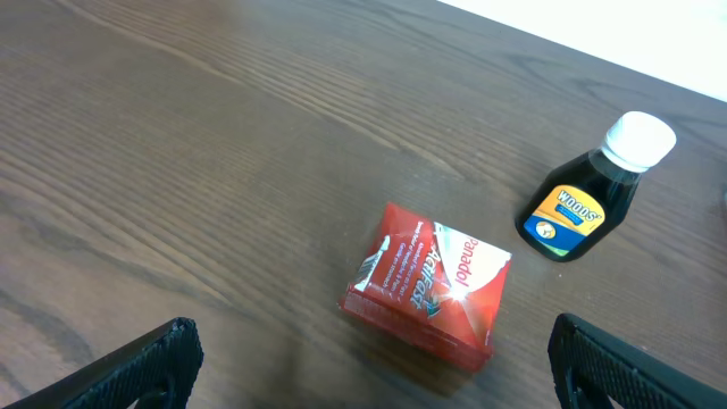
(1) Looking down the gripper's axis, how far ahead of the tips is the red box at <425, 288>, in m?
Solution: 0.092 m
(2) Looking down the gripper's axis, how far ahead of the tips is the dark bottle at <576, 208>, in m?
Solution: 0.139 m
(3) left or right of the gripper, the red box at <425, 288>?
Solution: right
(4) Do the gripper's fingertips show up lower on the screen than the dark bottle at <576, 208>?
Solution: yes
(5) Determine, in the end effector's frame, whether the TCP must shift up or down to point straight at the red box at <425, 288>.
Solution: down
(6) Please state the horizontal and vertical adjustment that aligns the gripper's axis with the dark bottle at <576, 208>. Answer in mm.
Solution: 134 mm right, 33 mm down
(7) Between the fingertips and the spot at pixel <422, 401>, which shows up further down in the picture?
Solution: the spot at pixel <422, 401>
